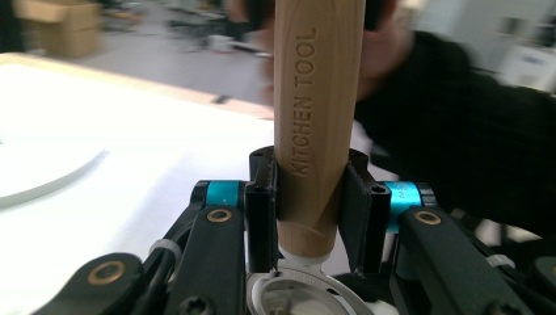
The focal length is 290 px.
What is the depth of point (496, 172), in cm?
23.7
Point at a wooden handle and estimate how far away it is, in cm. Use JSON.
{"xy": [319, 24], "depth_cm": 7.5}
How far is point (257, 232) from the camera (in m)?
0.079
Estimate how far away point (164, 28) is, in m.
3.591
